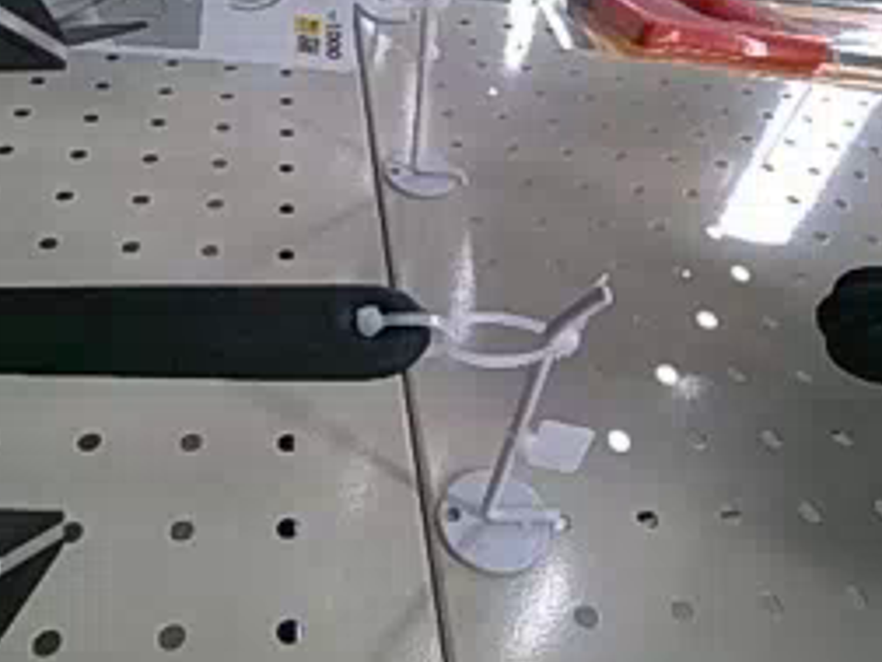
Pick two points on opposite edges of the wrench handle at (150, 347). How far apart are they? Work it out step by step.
Actual size: about 1.7 cm
Edge pixels: (150, 378), (152, 290)
Size in pixels = sqrt((152 - 150)^2 + (378 - 290)^2) = 88 px
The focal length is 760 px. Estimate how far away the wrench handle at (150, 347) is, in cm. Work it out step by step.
Distance = focal length * actual size / size in pixels = 760 * 1.7 / 88 = 14.7 cm
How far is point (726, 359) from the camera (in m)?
0.29
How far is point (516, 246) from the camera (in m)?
0.32
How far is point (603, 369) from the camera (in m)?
0.28
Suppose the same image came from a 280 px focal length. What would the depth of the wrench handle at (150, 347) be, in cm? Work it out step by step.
Distance = focal length * actual size / size in pixels = 280 * 1.7 / 88 = 5.4 cm
